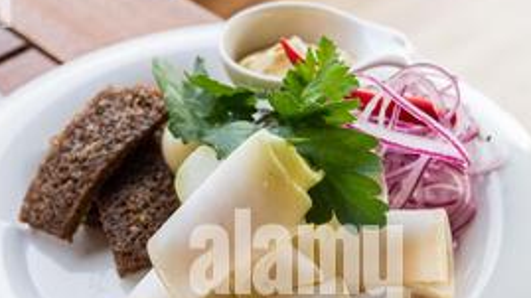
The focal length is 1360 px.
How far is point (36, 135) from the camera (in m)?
0.655
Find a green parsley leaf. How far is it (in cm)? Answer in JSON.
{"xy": [206, 107], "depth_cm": 58.1}
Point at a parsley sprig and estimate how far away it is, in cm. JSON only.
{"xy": [293, 121], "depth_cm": 55.8}
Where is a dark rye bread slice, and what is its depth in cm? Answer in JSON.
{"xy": [89, 156], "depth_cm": 62.1}
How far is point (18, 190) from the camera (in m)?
0.637
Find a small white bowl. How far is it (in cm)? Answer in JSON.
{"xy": [310, 30], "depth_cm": 69.6}
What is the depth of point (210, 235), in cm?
53.2
